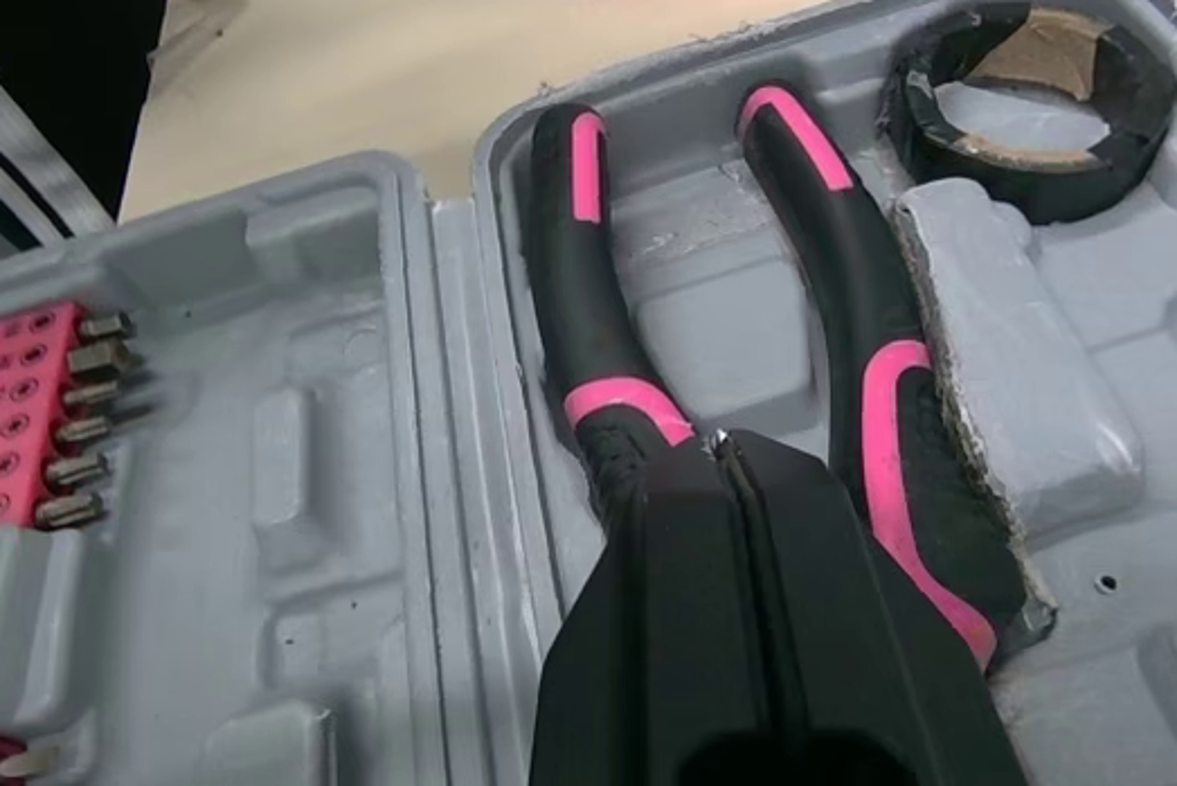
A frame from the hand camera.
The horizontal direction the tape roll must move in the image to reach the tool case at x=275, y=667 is left.
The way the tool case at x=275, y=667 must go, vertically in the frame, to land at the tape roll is up.
